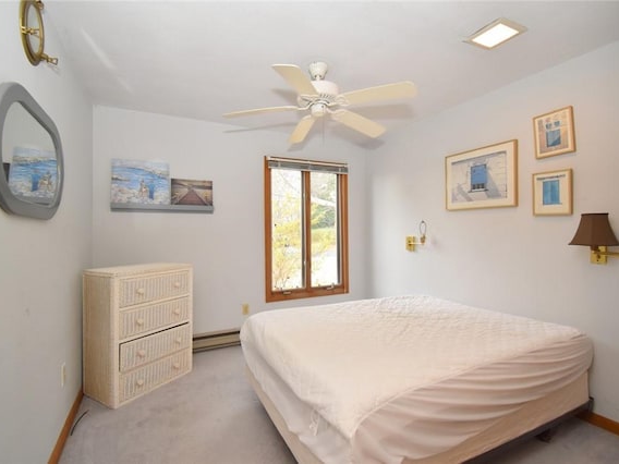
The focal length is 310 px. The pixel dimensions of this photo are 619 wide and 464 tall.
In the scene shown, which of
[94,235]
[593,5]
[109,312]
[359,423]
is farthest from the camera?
[94,235]

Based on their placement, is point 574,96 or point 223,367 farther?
point 223,367

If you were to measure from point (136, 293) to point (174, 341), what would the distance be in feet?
1.84

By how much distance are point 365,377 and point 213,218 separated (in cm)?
250

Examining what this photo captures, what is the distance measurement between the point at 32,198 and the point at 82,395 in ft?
5.60

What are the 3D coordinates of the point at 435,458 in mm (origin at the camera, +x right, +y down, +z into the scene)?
(545, 983, 1350)

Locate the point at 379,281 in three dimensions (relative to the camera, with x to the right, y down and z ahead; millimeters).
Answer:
(888, 632, 3932)

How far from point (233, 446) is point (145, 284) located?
129cm

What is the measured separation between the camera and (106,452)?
170 cm

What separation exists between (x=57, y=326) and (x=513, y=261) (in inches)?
126

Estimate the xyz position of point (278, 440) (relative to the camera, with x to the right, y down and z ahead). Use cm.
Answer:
(-19, 126, 184)

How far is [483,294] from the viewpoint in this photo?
273cm

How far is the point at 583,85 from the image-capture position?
2121 millimetres

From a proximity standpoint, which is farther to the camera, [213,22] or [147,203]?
[147,203]

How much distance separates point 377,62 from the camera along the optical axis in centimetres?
219

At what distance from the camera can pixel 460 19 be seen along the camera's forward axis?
1766 mm

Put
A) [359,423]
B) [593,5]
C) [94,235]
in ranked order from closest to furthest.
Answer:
[359,423], [593,5], [94,235]

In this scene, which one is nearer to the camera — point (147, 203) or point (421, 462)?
point (421, 462)

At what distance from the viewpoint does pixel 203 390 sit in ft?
7.82

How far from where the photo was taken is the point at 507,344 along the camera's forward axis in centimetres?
174

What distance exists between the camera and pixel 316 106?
1.96 metres

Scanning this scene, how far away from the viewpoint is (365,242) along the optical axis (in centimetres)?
417

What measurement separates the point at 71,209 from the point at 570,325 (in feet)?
11.6
